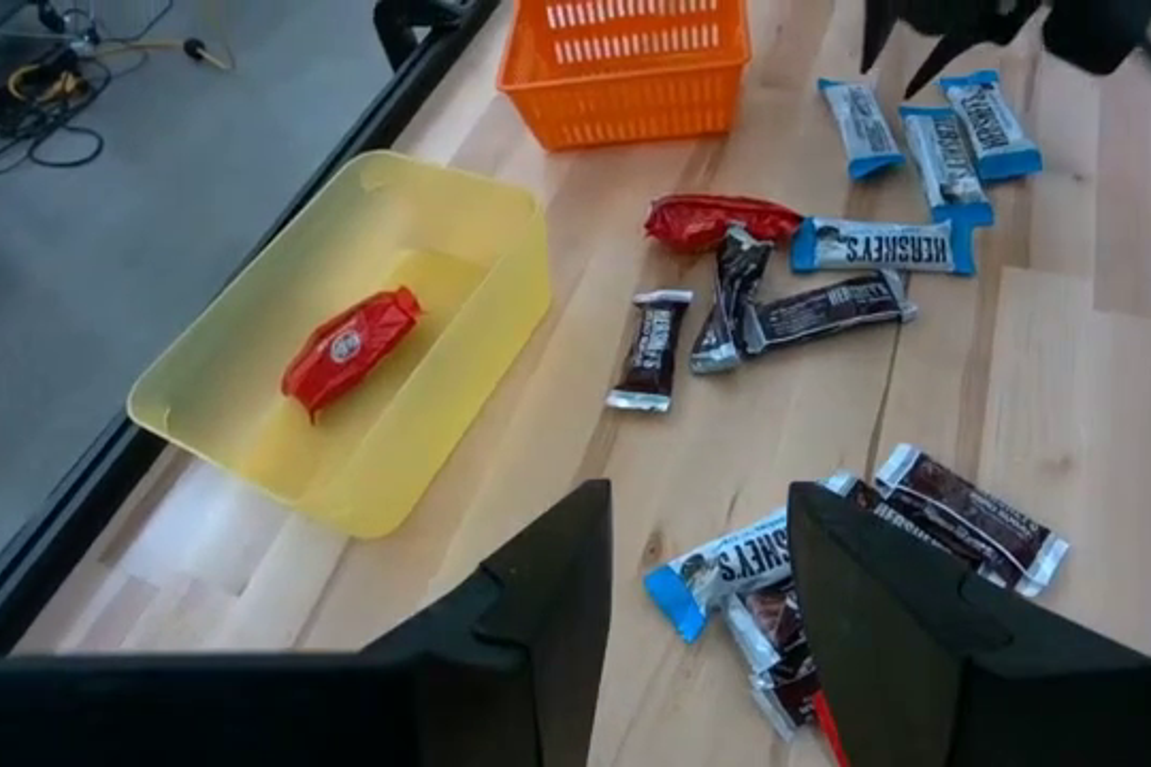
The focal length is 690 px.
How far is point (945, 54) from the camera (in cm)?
36.5
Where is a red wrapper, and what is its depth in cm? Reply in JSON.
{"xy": [361, 333], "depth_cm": 36.8}
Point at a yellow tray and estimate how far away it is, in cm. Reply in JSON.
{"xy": [416, 224], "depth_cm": 40.9}
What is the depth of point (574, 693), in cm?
7.4
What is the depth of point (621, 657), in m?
0.283
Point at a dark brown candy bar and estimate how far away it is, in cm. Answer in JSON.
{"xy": [640, 393], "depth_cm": 34.1}
